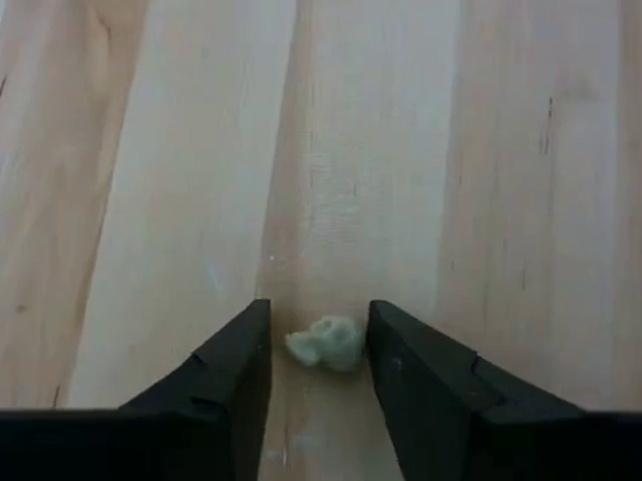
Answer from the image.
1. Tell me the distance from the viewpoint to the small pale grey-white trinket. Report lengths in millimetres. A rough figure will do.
104 millimetres
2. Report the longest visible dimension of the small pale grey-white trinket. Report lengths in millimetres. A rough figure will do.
19 millimetres
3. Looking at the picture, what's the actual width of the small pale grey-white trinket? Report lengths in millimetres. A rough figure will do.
11 millimetres
